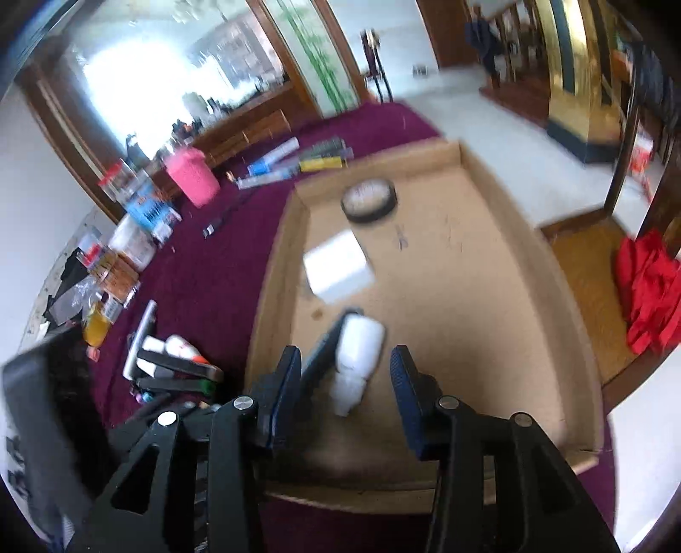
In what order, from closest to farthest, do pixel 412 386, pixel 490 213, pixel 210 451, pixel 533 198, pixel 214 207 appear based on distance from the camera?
pixel 210 451
pixel 412 386
pixel 490 213
pixel 214 207
pixel 533 198

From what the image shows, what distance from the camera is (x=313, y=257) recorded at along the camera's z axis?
0.232 m

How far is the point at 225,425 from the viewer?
6.5 cm

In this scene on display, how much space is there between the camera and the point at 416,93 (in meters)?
2.580

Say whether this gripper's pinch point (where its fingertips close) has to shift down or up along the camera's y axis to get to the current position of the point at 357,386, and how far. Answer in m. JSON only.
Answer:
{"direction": "down", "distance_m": 0.028}

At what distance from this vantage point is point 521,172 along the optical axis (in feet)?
4.027

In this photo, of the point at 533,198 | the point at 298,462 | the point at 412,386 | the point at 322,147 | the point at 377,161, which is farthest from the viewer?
the point at 533,198

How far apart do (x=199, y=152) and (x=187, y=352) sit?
45.8 centimetres

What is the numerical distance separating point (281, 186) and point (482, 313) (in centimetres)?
36.7

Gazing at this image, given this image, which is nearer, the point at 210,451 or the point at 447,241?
the point at 210,451

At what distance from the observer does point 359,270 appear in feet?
0.680

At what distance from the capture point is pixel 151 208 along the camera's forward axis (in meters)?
0.481

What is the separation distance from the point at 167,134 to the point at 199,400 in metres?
1.534

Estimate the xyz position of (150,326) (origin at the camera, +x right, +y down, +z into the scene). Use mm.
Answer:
(-293, 59, 319)

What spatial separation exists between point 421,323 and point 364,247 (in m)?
0.098

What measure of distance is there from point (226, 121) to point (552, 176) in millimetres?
1855

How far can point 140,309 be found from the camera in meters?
0.382

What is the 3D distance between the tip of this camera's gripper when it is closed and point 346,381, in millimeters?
44

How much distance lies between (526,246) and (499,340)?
0.223ft

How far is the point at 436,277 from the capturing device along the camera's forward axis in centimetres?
19.5

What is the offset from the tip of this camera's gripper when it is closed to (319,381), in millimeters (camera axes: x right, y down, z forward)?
(-17, 33, 55)

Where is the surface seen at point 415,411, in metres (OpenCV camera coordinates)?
(0.024, 0.041, 0.078)

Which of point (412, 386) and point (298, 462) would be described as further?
point (298, 462)

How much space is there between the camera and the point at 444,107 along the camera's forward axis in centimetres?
208.4

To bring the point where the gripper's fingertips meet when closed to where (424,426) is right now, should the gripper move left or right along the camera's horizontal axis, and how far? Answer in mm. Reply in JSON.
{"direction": "right", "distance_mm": 25}

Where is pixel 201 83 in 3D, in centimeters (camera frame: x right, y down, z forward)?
(-73.2, -106.7, 90.3)

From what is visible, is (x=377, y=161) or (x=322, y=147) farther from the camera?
(x=322, y=147)
